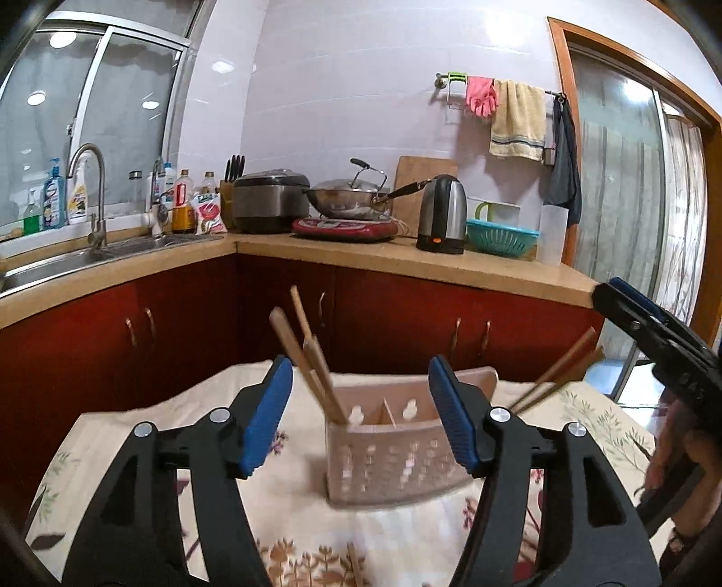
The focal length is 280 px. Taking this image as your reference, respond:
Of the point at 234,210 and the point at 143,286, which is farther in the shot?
the point at 234,210

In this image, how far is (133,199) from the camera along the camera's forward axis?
876 millimetres

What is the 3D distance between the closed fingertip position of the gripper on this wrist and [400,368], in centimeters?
61.9

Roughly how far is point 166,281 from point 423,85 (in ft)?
4.102

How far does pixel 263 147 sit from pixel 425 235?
1.107 metres

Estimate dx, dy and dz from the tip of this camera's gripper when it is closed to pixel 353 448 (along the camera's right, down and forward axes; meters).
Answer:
(-0.007, 0.092, 0.070)

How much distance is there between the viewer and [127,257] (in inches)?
19.80

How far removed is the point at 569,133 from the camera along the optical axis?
0.749 meters

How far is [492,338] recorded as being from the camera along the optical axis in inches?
24.50

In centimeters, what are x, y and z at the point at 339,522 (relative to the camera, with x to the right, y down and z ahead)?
(-2.4, 24.5, 22.0)

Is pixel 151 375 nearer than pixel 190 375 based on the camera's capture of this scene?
Yes

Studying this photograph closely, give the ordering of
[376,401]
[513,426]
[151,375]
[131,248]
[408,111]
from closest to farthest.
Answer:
[513,426]
[376,401]
[151,375]
[131,248]
[408,111]

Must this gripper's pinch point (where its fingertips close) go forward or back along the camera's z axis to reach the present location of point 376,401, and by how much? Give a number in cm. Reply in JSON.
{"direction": "forward", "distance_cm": 12.5}

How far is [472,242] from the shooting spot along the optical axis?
0.936 m

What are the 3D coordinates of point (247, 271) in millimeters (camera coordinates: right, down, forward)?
(-364, -64, 829)

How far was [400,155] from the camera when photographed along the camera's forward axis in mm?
1108

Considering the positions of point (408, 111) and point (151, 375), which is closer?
point (151, 375)

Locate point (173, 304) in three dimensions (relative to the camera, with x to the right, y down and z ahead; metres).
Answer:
(-0.495, 0.033, 0.612)

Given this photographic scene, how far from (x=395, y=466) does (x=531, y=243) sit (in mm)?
849

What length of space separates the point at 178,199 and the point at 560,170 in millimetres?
1523

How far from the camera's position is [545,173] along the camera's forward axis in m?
0.908

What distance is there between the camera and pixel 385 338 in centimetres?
71.3

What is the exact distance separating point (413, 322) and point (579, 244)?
1.154 metres

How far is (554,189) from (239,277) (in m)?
1.187

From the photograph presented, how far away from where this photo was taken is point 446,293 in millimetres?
628

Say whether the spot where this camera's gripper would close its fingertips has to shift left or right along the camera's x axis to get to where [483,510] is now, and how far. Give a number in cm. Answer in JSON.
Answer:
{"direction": "right", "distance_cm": 2.8}

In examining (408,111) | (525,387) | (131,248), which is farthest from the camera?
(408,111)
